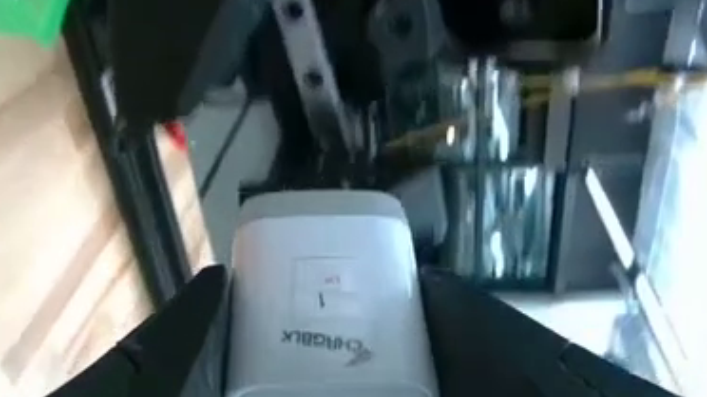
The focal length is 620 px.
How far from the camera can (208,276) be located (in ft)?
0.32

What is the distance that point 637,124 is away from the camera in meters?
4.37

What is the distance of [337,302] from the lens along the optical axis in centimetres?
9.2

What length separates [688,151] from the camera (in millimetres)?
4062

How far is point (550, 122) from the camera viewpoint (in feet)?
14.67

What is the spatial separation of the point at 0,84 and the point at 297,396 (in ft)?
1.27

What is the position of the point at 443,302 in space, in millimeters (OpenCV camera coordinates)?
(12, 15, 91)

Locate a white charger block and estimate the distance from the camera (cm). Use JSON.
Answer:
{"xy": [329, 342], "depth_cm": 8.8}

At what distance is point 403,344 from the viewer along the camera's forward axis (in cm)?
9.0

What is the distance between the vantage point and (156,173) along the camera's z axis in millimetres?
595

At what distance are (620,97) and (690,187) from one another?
0.72 metres

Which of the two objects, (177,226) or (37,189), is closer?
(37,189)

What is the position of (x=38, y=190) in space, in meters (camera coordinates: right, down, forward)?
(-0.228, -0.005, 0.425)

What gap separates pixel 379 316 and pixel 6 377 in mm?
387

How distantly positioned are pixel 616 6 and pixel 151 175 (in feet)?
1.60

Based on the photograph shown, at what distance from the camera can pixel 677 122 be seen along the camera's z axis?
164.25 inches

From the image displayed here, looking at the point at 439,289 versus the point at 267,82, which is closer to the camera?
the point at 439,289

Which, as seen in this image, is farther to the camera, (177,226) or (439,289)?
(177,226)
